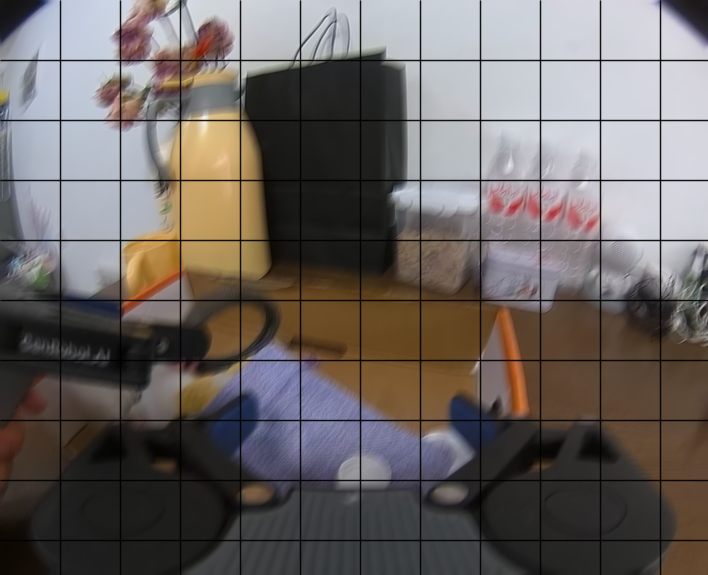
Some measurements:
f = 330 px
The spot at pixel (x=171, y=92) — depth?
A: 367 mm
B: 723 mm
A: 367 mm

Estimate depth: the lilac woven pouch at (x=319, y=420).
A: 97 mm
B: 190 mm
B: 190 mm

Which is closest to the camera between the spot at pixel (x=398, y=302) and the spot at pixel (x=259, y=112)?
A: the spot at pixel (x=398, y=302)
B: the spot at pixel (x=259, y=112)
A: the spot at pixel (x=398, y=302)

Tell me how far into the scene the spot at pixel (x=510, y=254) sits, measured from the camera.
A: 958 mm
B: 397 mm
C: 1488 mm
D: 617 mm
B: 397 mm

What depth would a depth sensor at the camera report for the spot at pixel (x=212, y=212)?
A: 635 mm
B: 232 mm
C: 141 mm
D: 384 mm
D: 384 mm

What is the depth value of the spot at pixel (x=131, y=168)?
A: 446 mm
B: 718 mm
B: 718 mm

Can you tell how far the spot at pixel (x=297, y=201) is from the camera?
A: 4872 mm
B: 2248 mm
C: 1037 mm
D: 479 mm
D: 479 mm

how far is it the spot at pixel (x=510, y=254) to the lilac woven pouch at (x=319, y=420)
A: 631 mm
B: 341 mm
B: 341 mm

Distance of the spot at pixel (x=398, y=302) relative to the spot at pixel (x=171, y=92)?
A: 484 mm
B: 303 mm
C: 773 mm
A: 484 mm

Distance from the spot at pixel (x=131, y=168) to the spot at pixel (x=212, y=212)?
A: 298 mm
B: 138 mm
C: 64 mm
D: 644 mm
D: 644 mm

